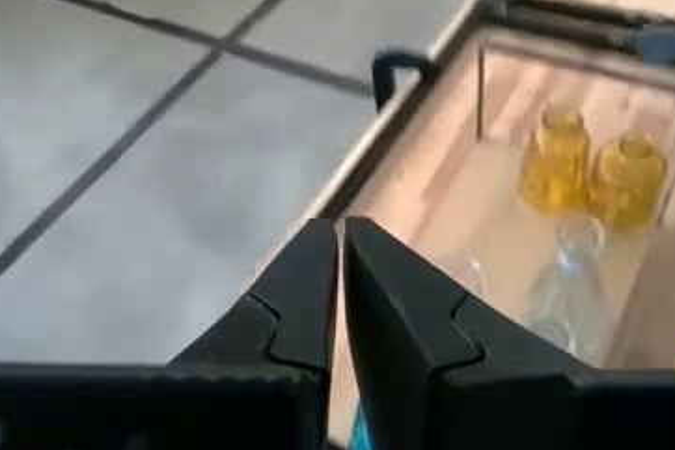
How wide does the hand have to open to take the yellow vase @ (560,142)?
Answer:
5.3 cm
